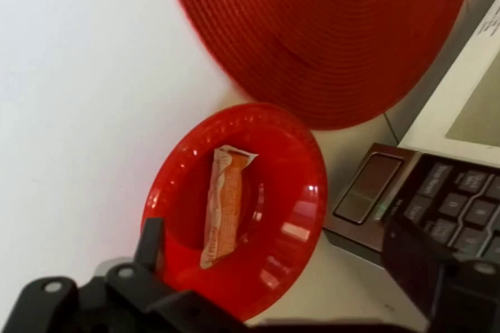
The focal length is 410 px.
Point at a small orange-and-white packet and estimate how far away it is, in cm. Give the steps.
Location: (224, 210)
Edge pixels: (209, 267), (236, 148)
Apparent size = √((236 − 209)² + (267 − 148)²) = 122 px
Physical size ≈ 8.8 cm
Depth = focal length × physical size ÷ apparent size = 410 × 8.8 ÷ 122 = 29.6 cm
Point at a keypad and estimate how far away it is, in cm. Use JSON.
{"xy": [480, 200], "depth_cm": 26.6}
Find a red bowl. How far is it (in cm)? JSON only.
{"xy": [279, 215], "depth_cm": 30.3}
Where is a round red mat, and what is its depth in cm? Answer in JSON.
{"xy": [331, 38], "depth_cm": 31.4}
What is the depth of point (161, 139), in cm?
25.9
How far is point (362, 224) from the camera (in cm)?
30.7
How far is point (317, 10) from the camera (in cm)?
30.0
